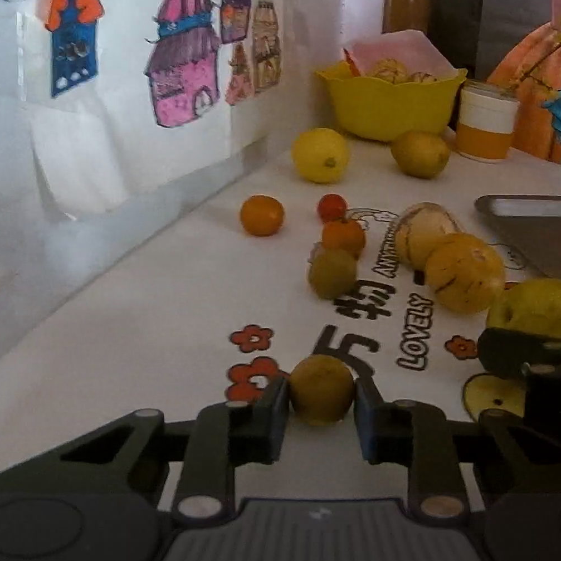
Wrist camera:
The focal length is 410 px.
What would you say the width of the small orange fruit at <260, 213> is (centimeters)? 3.2 cm.
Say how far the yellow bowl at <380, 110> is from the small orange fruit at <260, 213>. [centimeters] 28.8 cm.
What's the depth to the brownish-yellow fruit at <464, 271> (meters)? 0.212 m.
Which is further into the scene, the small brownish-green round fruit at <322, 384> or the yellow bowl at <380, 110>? The yellow bowl.
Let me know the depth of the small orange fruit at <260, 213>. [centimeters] 28.8 cm.
